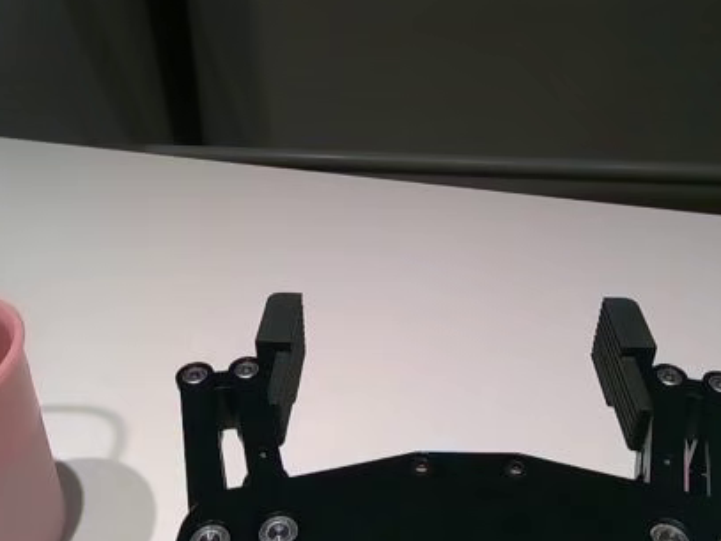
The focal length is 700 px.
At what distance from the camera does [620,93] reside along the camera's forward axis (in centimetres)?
86.4

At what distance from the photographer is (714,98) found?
84.6cm

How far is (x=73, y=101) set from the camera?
0.785m

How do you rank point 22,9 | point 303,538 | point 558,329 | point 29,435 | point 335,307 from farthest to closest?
point 22,9, point 335,307, point 558,329, point 29,435, point 303,538

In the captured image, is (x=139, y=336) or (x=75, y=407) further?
(x=139, y=336)

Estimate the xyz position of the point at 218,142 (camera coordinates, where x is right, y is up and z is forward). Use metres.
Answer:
(-0.206, 0.187, 1.027)

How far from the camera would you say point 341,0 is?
86.2 cm

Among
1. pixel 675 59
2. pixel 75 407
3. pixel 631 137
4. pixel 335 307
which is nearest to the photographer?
pixel 75 407

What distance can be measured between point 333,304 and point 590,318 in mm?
130

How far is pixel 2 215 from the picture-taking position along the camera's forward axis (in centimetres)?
45.3

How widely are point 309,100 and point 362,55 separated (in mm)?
101

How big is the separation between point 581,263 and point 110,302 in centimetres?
25.4

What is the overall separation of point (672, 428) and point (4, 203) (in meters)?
0.449

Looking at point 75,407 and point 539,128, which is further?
point 539,128

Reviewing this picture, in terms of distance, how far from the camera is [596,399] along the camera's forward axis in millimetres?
298

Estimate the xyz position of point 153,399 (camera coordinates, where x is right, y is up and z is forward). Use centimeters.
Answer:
(-8.9, -5.6, 31.1)

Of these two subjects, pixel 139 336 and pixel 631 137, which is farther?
pixel 631 137

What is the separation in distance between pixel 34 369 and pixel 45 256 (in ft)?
0.333

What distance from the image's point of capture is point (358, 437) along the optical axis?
0.288 m

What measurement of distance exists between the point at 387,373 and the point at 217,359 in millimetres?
80

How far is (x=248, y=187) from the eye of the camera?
1.555ft

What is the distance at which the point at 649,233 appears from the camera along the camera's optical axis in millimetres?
406

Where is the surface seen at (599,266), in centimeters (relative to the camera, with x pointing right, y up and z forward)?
(13.2, 0.2, 37.9)
